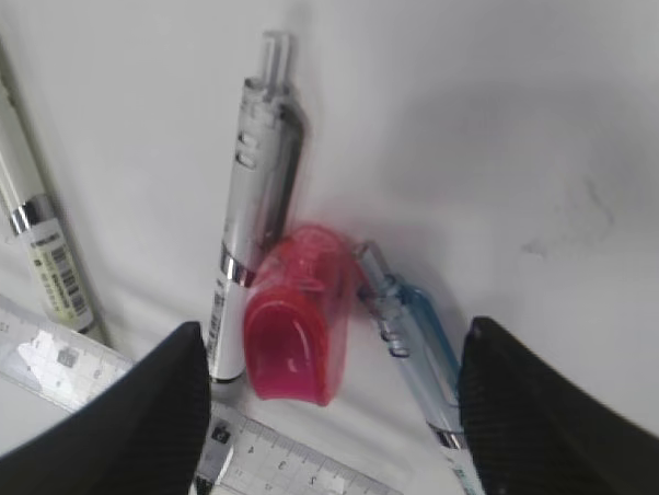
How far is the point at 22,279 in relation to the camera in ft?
0.549

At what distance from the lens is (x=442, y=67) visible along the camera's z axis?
11.7cm

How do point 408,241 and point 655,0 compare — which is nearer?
point 655,0

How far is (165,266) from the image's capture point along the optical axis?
0.507 ft

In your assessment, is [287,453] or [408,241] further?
[287,453]

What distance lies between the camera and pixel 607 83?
112 mm

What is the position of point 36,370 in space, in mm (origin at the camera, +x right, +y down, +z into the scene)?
(-87, 36, 163)

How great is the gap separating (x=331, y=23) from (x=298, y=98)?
0.018 meters

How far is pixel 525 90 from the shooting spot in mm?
116

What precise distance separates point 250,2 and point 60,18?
0.158ft

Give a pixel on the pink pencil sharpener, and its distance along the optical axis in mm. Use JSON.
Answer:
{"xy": [296, 329], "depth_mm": 114}

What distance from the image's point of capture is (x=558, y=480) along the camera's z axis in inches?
2.92

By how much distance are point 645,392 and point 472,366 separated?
6.4cm

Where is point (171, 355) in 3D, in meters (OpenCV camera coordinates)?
(-0.029, 0.020, 0.100)

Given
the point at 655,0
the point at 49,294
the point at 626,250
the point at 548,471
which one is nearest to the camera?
the point at 548,471

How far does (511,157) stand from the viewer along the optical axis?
4.83 inches

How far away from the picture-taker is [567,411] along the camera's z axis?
0.081 m

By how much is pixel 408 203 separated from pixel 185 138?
0.193 feet
